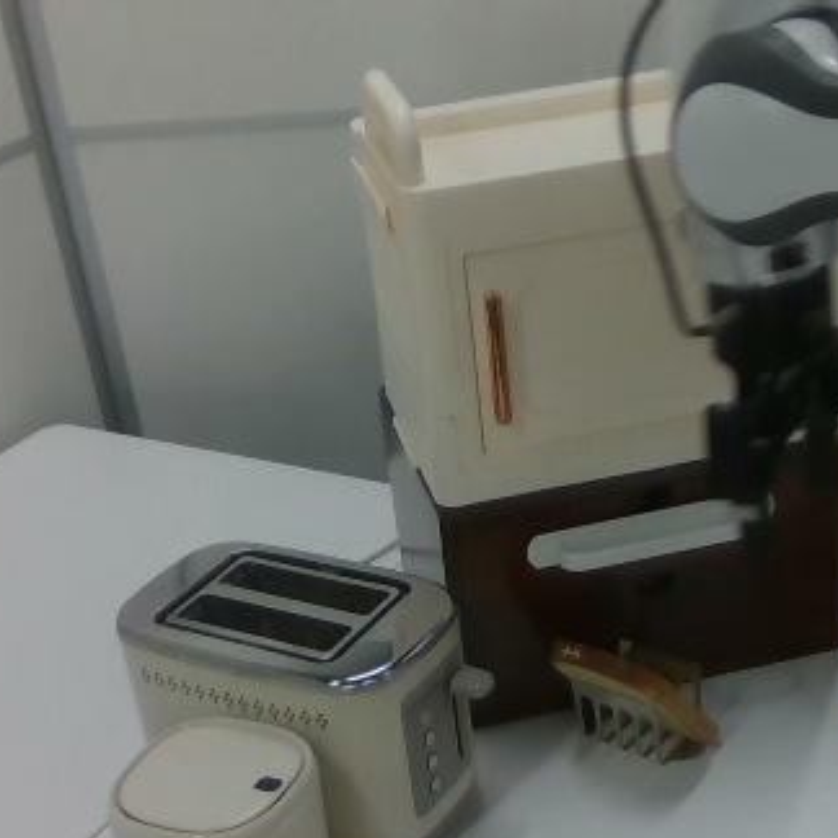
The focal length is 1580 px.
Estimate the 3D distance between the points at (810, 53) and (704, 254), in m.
0.181
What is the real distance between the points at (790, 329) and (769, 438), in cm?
7.5
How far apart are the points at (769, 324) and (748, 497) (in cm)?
10.2
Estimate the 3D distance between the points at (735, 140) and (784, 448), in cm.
25.0
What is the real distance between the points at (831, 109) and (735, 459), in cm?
25.5
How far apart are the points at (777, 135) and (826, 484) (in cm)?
34.7
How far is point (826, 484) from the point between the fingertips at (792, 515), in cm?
4.4
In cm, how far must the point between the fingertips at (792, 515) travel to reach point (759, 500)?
6.4
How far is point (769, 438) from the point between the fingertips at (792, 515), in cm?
7.0
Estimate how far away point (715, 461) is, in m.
0.944
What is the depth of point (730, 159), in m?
0.756
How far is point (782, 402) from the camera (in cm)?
95.9
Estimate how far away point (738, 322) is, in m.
0.930
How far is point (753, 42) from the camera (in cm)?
75.3
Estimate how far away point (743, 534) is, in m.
0.978
